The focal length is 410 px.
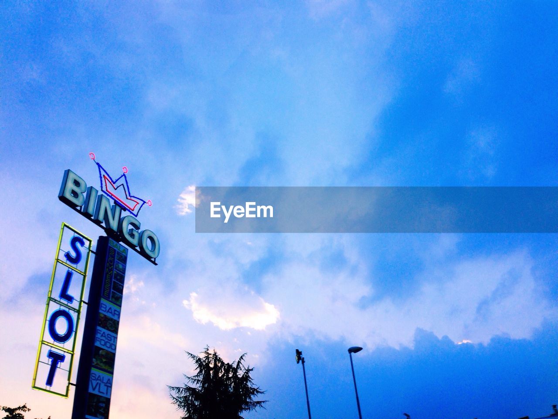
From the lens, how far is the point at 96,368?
84.0 ft

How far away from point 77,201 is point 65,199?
0.90 meters

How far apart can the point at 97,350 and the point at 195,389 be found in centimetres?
1876

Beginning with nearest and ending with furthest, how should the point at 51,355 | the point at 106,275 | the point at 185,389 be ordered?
the point at 51,355, the point at 106,275, the point at 185,389

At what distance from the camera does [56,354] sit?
2394cm

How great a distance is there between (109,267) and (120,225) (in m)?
4.28

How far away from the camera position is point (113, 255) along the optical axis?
100 feet

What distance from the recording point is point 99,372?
84.7ft

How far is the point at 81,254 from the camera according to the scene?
27.7m

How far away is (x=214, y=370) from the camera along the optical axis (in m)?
43.2

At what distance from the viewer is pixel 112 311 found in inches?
1124

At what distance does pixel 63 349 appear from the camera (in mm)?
24547

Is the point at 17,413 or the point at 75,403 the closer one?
the point at 75,403

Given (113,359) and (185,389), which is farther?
(185,389)

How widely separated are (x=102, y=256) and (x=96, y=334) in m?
5.66

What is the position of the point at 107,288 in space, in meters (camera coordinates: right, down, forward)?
(-11.99, 5.53, 28.70)

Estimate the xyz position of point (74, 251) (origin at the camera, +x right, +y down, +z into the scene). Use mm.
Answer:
(-13558, 2764, 27250)

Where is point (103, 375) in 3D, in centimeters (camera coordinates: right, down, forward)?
(-1113, 1052, 2611)

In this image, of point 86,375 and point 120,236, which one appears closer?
point 86,375

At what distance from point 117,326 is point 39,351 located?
5.88 meters

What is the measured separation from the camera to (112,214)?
3216cm

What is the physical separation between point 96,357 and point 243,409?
21.0 meters

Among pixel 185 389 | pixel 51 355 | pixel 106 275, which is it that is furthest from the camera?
pixel 185 389
